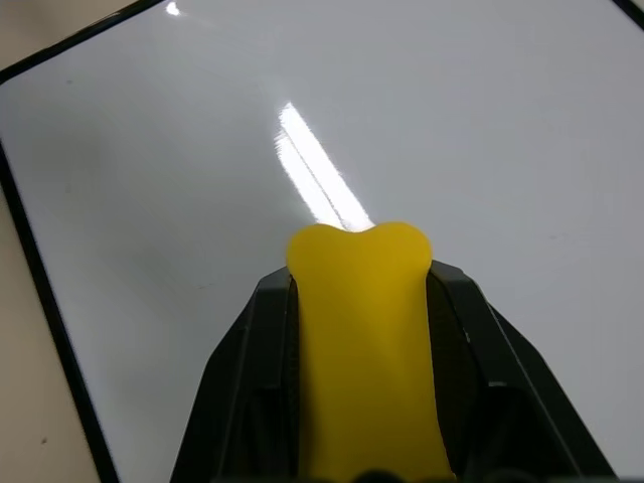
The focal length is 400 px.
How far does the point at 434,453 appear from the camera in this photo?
74mm

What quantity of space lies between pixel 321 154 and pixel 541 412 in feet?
0.307

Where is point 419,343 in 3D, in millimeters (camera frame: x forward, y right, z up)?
(82, 21, -21)

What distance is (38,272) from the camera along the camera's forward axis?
120 millimetres

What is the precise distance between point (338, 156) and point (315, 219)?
2.3 cm

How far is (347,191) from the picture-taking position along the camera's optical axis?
124 millimetres

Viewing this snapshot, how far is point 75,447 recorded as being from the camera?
0.104 meters

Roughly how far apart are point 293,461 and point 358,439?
0.53 inches

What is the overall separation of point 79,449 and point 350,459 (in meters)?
0.076

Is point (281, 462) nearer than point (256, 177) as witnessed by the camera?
Yes

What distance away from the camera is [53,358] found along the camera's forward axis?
11.2cm

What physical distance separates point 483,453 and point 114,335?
9.8cm

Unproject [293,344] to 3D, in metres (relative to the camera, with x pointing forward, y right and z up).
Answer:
(0.076, -0.004, -0.020)

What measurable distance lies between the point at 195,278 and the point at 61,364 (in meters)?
0.045

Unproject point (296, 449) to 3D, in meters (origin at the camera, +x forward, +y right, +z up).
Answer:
(0.072, -0.004, -0.038)

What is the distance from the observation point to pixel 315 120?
131mm

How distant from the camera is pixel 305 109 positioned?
0.133 meters

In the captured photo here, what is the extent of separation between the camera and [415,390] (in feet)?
0.258

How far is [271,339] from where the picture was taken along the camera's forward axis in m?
0.068

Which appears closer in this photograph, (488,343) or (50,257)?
(488,343)

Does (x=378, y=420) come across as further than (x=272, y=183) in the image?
No
